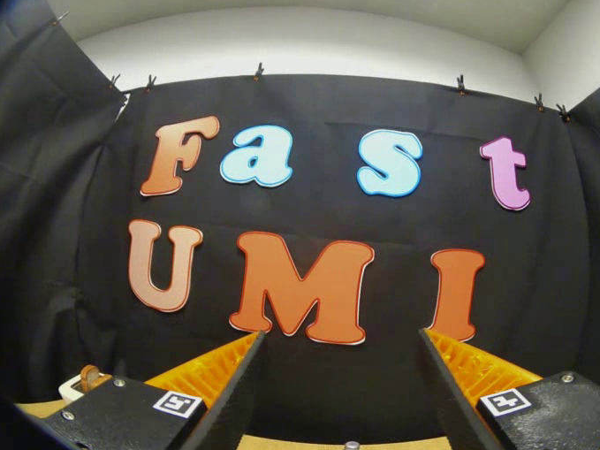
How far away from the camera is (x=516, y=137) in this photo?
0.73m

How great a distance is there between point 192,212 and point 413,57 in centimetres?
178.8

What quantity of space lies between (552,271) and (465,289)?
0.32 m

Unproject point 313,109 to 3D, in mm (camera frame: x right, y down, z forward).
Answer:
(32, -426, 865)

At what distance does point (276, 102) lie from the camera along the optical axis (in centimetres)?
90.0

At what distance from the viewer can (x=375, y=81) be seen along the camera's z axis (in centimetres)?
89.0

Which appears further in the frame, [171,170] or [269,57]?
[269,57]

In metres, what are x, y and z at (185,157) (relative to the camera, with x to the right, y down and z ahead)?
(-0.382, -0.243, 0.874)

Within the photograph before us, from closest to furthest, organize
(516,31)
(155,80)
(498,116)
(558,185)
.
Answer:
(558,185) < (498,116) < (155,80) < (516,31)

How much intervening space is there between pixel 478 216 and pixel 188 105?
1078 millimetres

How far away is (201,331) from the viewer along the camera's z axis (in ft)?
2.38

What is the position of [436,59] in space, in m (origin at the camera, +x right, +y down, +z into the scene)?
(0.893, -1.324, 1.532)

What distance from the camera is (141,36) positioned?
5.662 ft

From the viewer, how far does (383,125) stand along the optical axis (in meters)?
0.80

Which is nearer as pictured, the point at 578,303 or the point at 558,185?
the point at 578,303

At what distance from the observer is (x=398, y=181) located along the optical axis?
0.73 m

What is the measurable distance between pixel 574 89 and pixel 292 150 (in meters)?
2.14

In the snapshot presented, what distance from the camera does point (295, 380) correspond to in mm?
651

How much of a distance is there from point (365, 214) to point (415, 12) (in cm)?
224.1

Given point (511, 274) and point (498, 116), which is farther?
point (498, 116)

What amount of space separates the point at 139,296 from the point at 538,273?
1195 millimetres

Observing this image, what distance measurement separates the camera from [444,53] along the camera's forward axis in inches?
60.98

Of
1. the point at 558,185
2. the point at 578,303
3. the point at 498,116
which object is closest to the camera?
the point at 578,303
